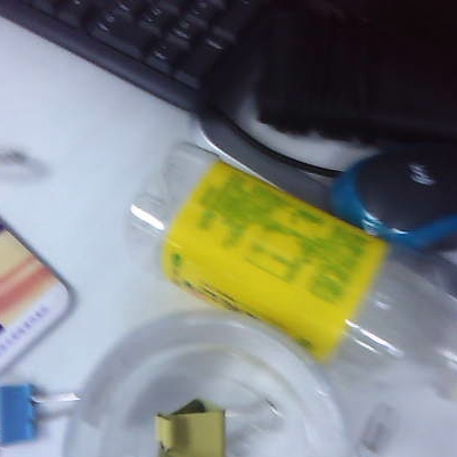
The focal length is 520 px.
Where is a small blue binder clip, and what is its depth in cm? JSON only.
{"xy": [16, 413], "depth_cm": 23.5}
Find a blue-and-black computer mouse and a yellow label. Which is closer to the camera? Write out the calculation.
Blue-and-black computer mouse: at (424, 194), depth ≈ 24.0 cm
Yellow label: at (276, 256), depth ≈ 21.1 cm
Comparison: 21.1 < 24.0
Answer: yellow label
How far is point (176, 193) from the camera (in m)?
0.226
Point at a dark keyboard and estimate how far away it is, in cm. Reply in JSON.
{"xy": [139, 34], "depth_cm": 29.5}
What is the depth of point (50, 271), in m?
0.266
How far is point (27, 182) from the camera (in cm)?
28.9
